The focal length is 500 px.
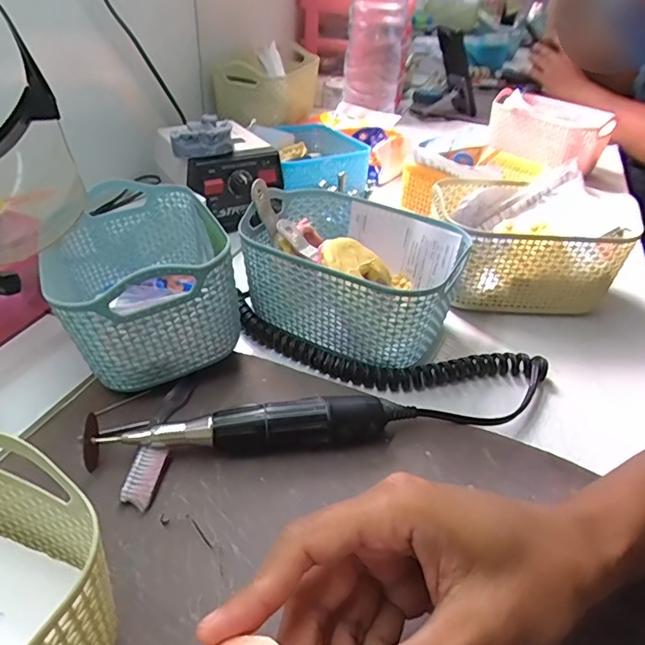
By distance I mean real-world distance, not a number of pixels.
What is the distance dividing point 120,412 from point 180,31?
30.87 inches

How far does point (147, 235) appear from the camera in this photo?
17.30 inches

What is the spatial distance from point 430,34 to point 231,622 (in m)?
1.531

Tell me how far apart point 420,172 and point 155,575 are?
1.552 feet

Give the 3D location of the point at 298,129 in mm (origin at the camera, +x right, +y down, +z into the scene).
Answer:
(-33, -269, 697)

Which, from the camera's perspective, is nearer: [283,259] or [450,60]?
[283,259]

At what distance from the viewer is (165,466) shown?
29.8cm

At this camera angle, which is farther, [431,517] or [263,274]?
[263,274]

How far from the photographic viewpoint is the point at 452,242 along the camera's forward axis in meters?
0.393

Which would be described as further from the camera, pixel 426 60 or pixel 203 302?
pixel 426 60

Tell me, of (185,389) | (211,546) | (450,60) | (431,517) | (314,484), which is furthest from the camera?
(450,60)

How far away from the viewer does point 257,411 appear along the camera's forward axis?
1.000 ft

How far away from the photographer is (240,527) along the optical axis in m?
0.272

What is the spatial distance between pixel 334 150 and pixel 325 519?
22.67 inches

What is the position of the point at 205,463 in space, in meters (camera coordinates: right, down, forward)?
(-0.072, 0.086, 0.305)

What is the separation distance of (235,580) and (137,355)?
0.145 metres

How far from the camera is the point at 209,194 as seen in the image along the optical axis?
20.01 inches

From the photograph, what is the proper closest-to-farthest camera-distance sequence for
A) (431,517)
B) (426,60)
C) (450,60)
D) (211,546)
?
(431,517) → (211,546) → (450,60) → (426,60)

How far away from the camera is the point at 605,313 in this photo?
453 millimetres

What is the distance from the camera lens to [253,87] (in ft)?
2.152

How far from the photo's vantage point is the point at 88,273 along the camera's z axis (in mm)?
426

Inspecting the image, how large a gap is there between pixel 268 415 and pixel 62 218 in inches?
7.61

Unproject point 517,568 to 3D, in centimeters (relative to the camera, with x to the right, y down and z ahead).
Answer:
(6.9, 8.7, 17.6)
